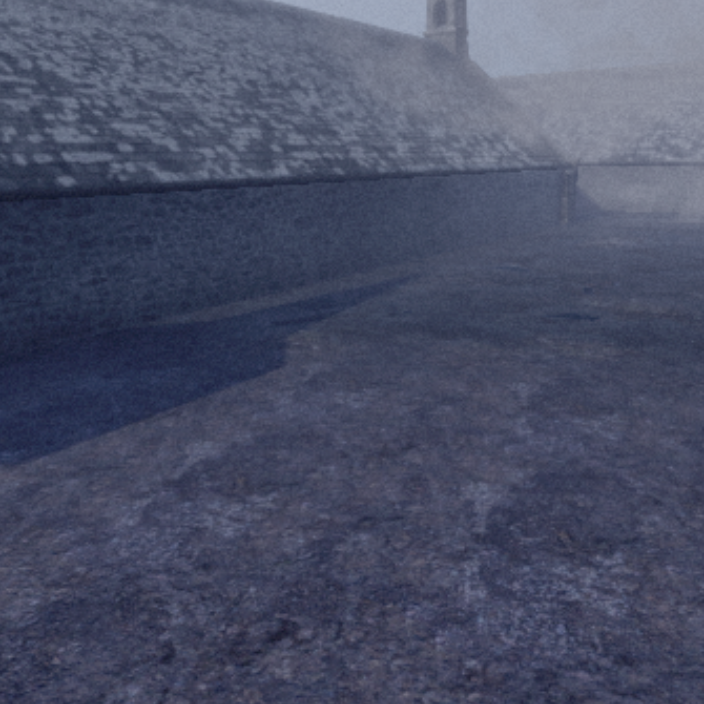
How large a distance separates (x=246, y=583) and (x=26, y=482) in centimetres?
322

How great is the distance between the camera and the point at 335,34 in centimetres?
2520

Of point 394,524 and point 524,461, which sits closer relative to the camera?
point 394,524

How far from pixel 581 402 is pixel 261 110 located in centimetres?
1266

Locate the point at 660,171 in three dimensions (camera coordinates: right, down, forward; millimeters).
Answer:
(17762, -10449, 36944)

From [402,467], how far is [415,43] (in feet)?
90.4

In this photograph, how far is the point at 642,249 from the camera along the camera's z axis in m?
23.6

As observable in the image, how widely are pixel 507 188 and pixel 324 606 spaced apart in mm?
23821

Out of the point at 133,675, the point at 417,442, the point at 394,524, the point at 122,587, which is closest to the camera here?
the point at 133,675

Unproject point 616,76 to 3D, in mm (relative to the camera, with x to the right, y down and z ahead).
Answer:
(17818, -18530, 42437)

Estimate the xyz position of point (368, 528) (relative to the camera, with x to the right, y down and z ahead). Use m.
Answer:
(0.17, 1.59, 6.56)

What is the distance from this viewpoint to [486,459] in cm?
787

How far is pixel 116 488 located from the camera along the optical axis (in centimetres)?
742

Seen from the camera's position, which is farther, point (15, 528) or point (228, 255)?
point (228, 255)

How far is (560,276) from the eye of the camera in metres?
18.7

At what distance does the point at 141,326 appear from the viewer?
45.9ft

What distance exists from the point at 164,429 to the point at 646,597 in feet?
19.2

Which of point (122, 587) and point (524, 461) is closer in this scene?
point (122, 587)

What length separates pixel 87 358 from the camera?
11.9m

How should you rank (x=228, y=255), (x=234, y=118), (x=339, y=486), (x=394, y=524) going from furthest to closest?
(x=234, y=118), (x=228, y=255), (x=339, y=486), (x=394, y=524)

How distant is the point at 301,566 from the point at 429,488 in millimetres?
1784

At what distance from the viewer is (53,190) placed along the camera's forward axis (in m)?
12.0

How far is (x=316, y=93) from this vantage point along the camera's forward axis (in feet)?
67.6
